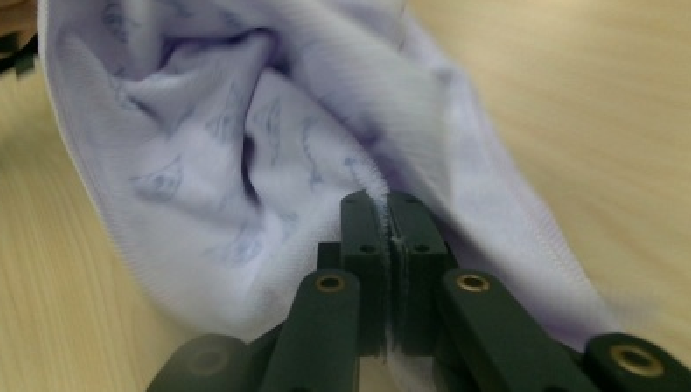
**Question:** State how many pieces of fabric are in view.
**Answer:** There is one piece of fabric in view.

**Question:** Taking depth into account, what's the distance between pixel (546, 233) and pixel (13, 174)?
**Answer:** approximately 376 millimetres

**Question:** Which one's further back, the cloth @ (263, 139) or pixel (546, 233)?
**Answer:** the cloth @ (263, 139)

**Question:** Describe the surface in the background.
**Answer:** It is a light tan surface with a wood-grain look.

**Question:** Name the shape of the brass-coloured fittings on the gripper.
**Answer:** They are round, like small rings.

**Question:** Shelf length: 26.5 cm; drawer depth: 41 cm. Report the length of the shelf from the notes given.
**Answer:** The shelf is 26.5 cm long.

